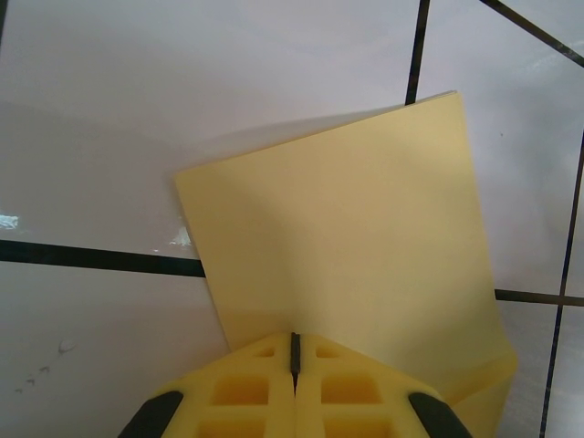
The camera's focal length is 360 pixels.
distance camera to the spot at 299,336 (inches): 3.5
which nearer the spot at 568,166 or the spot at 340,29: spot at 340,29
distance from camera to the spot at 378,347 (inches): 4.3
the spot at 272,49 depth estimate (inches): 3.5
point-to-point distance the spot at 568,166–the spot at 303,33 (inches): 5.0
